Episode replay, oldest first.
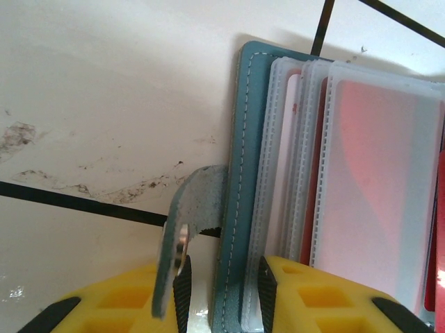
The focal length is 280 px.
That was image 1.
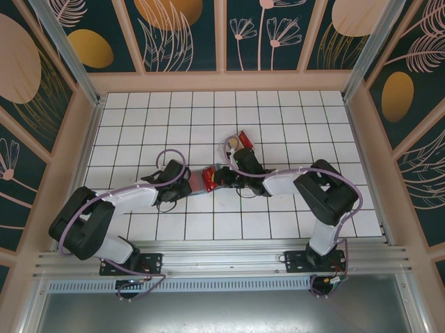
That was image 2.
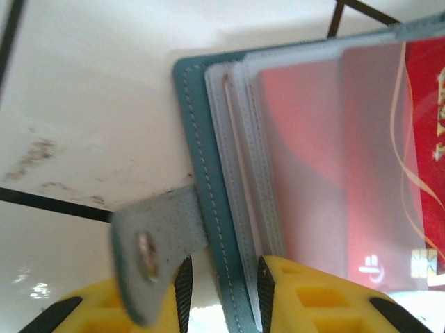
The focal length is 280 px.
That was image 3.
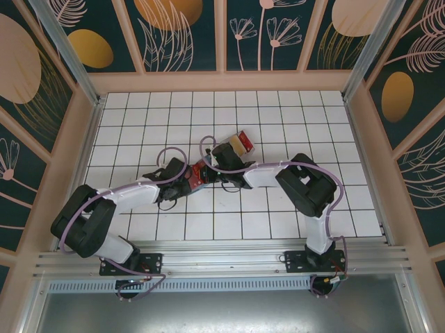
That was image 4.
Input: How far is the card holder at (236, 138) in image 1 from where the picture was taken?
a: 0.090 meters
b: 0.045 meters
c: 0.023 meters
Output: a: 0.090 meters
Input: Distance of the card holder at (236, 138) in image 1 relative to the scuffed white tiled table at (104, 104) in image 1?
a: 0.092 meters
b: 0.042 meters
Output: b: 0.042 meters
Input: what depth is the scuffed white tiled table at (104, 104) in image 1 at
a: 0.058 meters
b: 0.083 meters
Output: b: 0.083 meters
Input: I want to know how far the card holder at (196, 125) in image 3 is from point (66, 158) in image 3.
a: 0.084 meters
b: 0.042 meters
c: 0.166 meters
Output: b: 0.042 meters
